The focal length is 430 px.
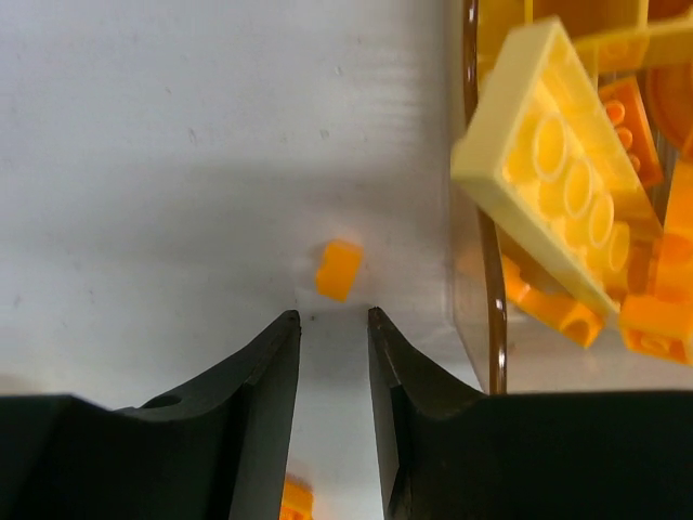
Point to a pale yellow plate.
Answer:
[552,141]

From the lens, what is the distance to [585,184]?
94 mm

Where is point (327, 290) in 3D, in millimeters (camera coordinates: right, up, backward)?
(-7, -9, -145)

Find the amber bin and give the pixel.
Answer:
(484,271)

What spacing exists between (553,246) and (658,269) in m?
0.042

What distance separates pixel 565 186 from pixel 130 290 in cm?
14.2

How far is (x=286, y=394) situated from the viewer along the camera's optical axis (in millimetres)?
119

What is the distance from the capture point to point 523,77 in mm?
73

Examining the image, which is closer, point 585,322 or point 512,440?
point 512,440

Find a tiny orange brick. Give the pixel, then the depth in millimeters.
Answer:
(339, 268), 144 millimeters

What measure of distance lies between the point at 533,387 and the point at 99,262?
0.532 ft

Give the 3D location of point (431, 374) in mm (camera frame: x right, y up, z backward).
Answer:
(17, -23, -89)

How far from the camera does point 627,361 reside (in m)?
0.150

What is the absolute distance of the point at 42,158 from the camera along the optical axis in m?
0.143

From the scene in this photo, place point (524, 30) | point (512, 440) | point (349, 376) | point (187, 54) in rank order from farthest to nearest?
point (349, 376) → point (187, 54) → point (524, 30) → point (512, 440)

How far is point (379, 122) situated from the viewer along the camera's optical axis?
0.444ft

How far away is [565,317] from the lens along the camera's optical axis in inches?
4.55

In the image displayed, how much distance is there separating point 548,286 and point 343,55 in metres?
0.092

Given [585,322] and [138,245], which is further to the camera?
[138,245]

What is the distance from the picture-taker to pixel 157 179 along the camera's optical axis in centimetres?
14.3
